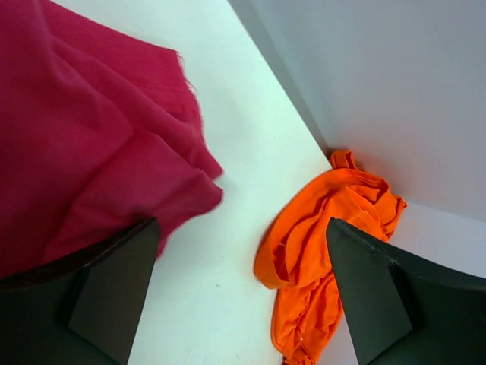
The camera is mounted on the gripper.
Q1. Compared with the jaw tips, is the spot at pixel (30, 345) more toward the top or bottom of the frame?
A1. bottom

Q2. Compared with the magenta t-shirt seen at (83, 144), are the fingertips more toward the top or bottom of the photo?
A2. bottom

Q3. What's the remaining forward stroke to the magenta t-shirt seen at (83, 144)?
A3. about 0.007 metres

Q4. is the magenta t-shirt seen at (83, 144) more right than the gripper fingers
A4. nope

